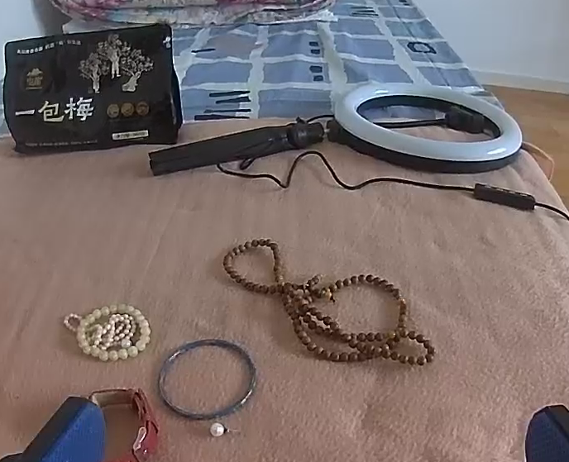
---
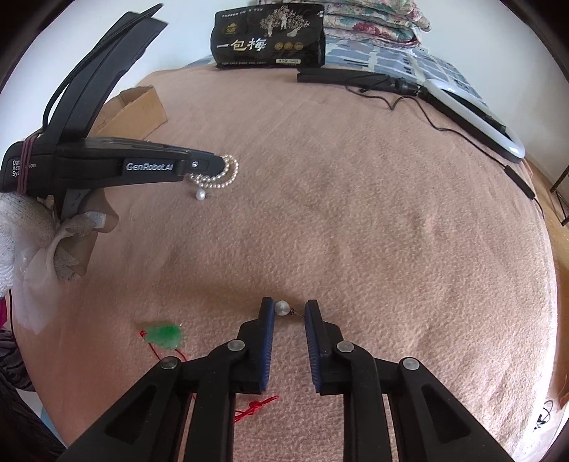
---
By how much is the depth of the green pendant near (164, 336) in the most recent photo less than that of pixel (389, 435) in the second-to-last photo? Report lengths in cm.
18.3
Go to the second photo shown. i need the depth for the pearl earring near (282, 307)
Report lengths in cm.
12.6
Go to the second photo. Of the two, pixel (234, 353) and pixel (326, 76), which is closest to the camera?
pixel (234, 353)
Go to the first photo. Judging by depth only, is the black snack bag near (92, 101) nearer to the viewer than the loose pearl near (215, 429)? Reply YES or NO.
NO
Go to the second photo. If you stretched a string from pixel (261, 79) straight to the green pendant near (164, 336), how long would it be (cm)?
39.1
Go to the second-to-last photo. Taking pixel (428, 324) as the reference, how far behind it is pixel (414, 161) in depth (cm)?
18.8
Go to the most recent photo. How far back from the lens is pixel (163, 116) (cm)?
24.6
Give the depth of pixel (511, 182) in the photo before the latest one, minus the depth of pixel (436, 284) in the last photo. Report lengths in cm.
42.3
